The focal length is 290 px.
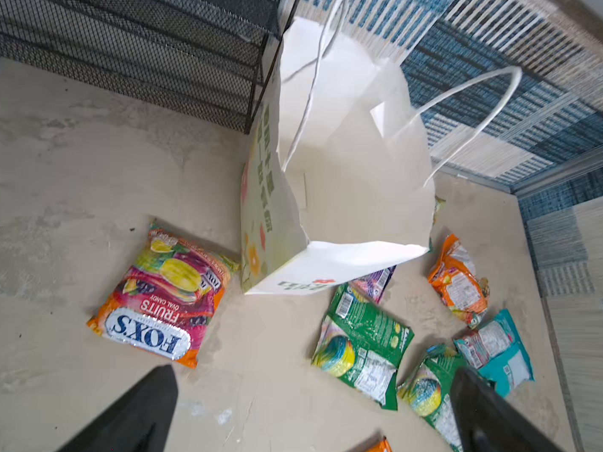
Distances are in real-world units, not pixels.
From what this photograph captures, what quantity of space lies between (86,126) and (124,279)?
0.23 m

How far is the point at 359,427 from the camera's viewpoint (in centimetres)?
43.8

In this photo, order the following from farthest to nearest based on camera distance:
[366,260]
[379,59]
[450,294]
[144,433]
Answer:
[450,294] > [379,59] > [366,260] > [144,433]

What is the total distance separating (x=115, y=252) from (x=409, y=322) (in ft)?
1.60

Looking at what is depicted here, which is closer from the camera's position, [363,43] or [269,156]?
[269,156]

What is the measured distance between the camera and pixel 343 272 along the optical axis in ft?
0.93

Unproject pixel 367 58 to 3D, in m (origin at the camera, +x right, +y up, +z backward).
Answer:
(0.074, 0.174, -0.311)

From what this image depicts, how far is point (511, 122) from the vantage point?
1.936ft

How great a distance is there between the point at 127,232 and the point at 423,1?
512 millimetres

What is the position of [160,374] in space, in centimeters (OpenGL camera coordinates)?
(-4.5, -4.4, -9.3)

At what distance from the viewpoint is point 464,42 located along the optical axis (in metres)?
0.44

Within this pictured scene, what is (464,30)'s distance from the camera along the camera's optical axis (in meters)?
0.42

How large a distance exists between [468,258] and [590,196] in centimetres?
39.0

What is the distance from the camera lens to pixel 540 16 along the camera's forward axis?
0.40 m

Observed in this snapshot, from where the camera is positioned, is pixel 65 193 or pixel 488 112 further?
pixel 488 112

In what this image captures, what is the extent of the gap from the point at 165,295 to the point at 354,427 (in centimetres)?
33.3

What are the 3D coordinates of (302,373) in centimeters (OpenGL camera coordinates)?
(0.2, -20.6, -42.9)

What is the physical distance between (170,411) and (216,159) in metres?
0.43

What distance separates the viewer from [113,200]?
406 mm

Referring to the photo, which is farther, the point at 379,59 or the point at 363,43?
the point at 363,43

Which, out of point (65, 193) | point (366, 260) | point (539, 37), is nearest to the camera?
point (366, 260)

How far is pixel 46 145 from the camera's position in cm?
39.8

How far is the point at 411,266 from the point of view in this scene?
22.36 inches
